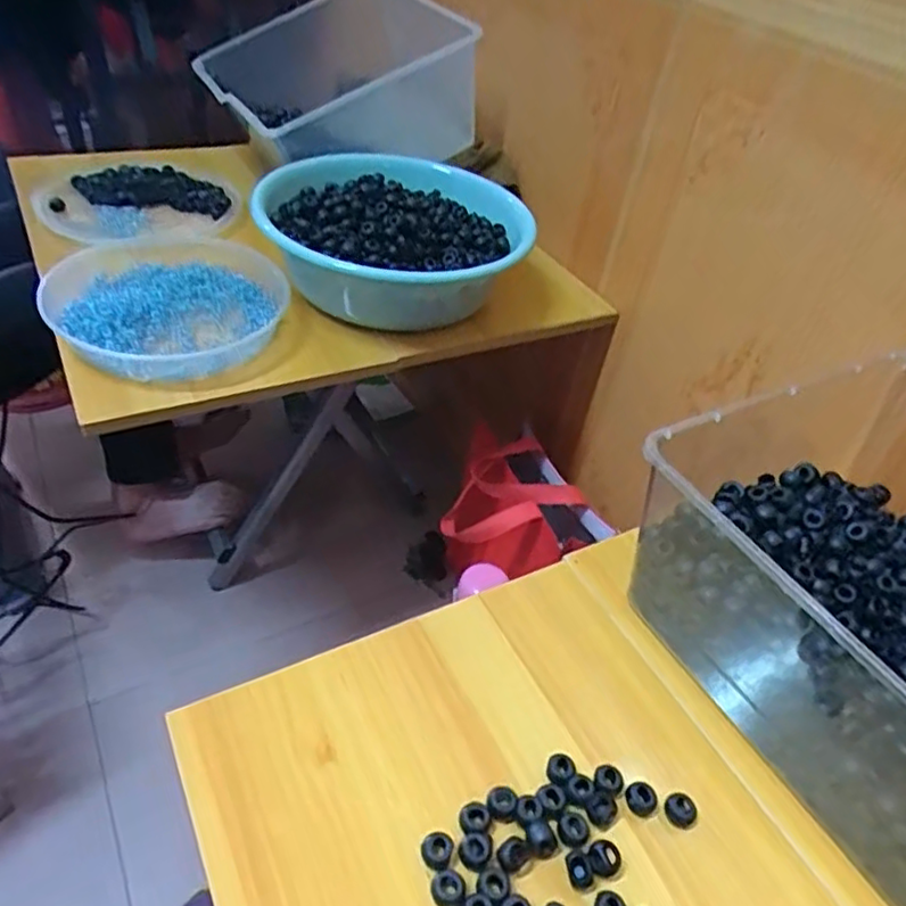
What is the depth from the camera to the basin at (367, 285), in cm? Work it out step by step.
Opposite edges: (248, 204), (537, 235)
Actual size parallel to the image plane ~ 32.4 cm
Size in the image = sqrt((537 - 248)**2 + (235 - 204)**2) = 291 px
Focal length ~ 700 px
Depth = focal length * actual size / size in the image = 700 * 32.4 / 291 = 77.9 cm
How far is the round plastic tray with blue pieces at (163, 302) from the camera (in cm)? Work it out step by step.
Opposite edges: (36, 305), (291, 294)
Actual size parallel to the image plane ~ 27.4 cm
Size in the image = sqrt((291 - 36)**2 + (305 - 294)**2) = 255 px
Depth = focal length * actual size / size in the image = 700 * 27.4 / 255 = 75.2 cm
